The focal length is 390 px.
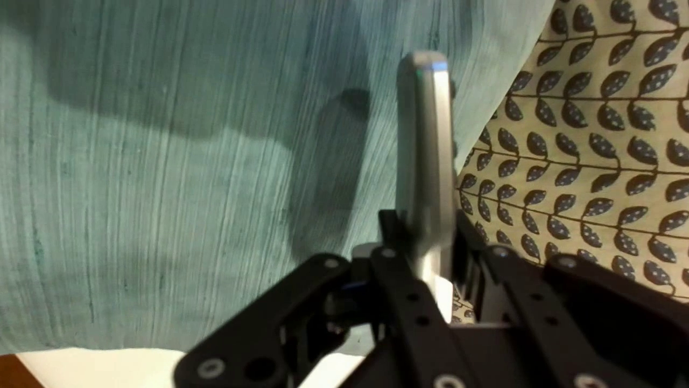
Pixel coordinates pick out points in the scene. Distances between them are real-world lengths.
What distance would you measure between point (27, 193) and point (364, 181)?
0.16 m

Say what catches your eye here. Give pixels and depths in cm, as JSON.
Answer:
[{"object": "slim white-grey remote", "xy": [428, 145], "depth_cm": 13.7}, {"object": "leaf-patterned cushion", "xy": [592, 135], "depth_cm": 25.9}, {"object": "blue towel", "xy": [161, 226], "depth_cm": 19.5}]

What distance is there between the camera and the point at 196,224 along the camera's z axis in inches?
7.84

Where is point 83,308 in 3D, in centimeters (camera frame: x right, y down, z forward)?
(-14.1, 6.1, 21.2)

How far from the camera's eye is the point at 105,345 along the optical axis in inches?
9.41

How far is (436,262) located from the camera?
0.14 meters

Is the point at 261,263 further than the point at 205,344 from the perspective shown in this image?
Yes

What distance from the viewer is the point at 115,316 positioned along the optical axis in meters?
0.22

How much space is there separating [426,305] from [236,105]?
13.1cm

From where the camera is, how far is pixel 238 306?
23.4 centimetres

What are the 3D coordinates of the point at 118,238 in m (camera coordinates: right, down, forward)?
(-0.111, 0.021, 0.191)

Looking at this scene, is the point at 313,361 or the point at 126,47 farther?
the point at 126,47

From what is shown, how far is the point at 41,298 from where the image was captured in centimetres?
20.3

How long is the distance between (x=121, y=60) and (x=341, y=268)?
125 mm

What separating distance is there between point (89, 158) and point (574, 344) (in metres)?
0.19

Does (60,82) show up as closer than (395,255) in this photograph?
No

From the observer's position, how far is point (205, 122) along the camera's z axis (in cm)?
17.9

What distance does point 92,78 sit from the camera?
159 millimetres
